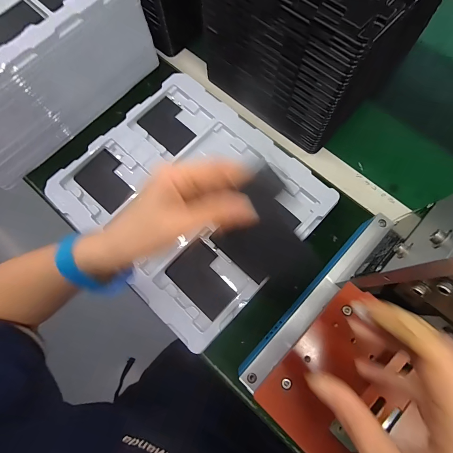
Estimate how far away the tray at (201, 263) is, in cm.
39.5
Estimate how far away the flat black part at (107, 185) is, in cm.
43.2
